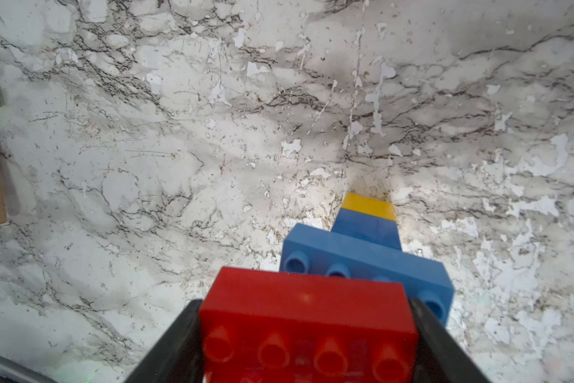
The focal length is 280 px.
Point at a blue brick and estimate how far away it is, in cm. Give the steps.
Pixel: (315, 252)
Edges: (284, 241), (452, 297)
Span in pixels = √((452 - 284)² + (297 - 241)²) = 177 px
True span ≈ 6.8 cm
Depth = focal length × true span / span in pixels = 280 × 6.8 / 177 = 10.8 cm
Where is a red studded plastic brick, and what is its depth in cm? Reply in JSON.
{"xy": [304, 338], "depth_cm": 7.7}
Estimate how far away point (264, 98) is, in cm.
20.9
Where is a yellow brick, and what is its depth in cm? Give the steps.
Pixel: (363, 205)
Edges: (344, 200), (395, 212)
Span in pixels = √((395 - 344)² + (212 - 200)²) = 52 px
True span ≈ 3.3 cm
Depth = focal length × true span / span in pixels = 280 × 3.3 / 52 = 17.8 cm
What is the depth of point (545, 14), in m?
0.161
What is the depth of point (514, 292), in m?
0.181
